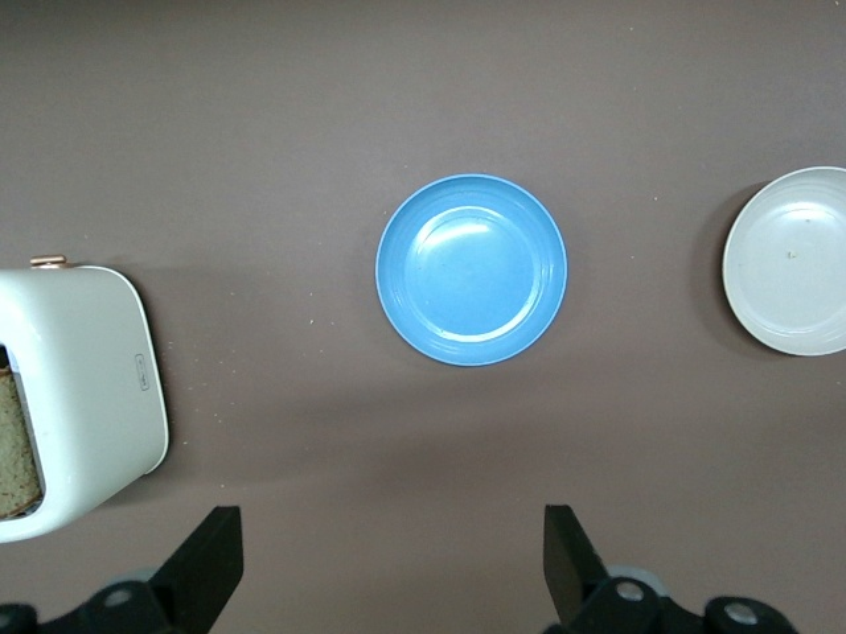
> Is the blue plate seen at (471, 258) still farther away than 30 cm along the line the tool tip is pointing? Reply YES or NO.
YES
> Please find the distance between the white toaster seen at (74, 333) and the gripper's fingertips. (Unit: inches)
around 15.7 in
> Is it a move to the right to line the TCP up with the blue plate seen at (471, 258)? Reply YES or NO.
YES
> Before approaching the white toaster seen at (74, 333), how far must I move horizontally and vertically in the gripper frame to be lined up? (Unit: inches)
11.4 in to the left, 1.1 in up
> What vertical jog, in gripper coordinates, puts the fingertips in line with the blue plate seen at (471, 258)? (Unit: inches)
3.8 in up
